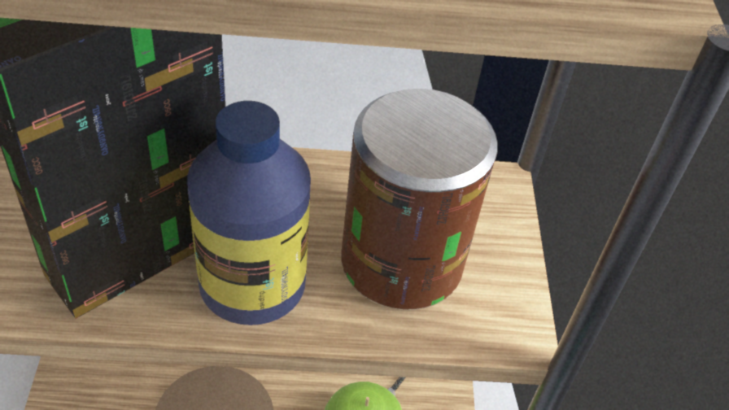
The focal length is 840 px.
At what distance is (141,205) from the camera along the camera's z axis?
443mm

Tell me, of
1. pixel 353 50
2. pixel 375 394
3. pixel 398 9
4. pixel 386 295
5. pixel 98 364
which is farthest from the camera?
pixel 353 50

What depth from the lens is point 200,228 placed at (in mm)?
426

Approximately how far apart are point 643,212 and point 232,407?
0.429 meters

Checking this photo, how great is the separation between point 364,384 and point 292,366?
194mm

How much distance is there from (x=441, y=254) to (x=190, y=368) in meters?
0.340

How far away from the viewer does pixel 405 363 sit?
466 millimetres

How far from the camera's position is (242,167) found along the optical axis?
40.1 cm

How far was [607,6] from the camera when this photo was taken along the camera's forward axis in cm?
30.4

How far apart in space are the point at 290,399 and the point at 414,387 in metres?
0.105

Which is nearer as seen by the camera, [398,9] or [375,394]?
[398,9]

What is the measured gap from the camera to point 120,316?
1.543 feet

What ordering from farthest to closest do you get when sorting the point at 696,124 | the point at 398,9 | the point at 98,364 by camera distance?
the point at 98,364, the point at 696,124, the point at 398,9

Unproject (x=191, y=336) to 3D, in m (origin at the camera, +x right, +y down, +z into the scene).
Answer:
(-0.095, 0.072, 0.465)

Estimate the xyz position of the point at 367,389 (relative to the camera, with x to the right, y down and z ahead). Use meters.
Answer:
(0.002, 0.141, 0.647)

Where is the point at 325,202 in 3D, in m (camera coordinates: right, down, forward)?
(-0.025, -0.001, 0.538)

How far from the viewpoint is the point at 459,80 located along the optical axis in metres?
2.386

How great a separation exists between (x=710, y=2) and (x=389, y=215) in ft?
0.597

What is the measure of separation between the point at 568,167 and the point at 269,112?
1879 millimetres

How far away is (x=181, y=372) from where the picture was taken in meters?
0.707

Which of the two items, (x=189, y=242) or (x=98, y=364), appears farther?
(x=98, y=364)

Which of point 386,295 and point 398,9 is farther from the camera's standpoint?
point 386,295

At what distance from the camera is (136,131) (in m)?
0.406
